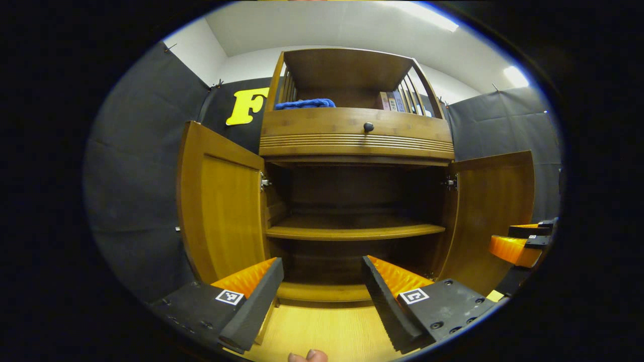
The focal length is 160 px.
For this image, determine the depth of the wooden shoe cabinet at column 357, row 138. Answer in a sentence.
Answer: I'd estimate 389 millimeters.
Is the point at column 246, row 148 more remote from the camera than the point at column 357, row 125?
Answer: Yes.
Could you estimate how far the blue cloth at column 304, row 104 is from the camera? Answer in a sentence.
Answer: It's about 448 millimeters away.
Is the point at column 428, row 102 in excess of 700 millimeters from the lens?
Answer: Yes.
